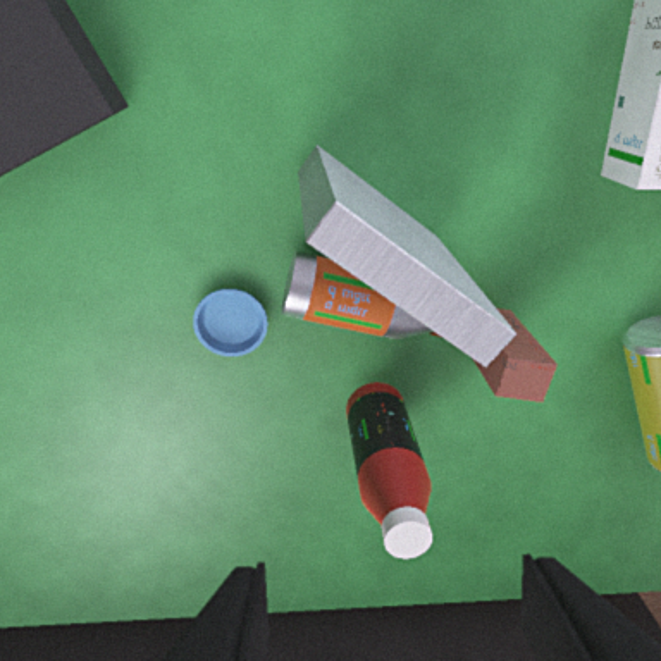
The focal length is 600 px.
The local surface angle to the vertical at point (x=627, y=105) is 0°.
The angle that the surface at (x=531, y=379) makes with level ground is 0°.
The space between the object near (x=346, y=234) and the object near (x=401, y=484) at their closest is 11 cm.
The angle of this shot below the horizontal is 65°.
